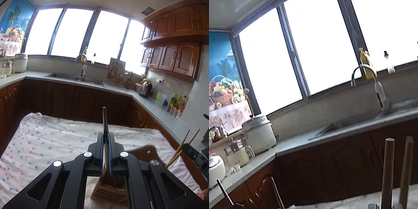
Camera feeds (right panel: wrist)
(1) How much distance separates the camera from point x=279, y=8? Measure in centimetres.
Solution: 218.5 cm
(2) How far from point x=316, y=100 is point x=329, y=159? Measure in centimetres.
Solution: 80.0 cm
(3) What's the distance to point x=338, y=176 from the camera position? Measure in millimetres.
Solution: 1314 mm
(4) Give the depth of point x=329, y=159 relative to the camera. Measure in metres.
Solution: 1.323 m
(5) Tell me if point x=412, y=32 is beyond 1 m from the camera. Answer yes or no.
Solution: Yes
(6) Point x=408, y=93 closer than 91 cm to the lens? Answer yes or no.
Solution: No
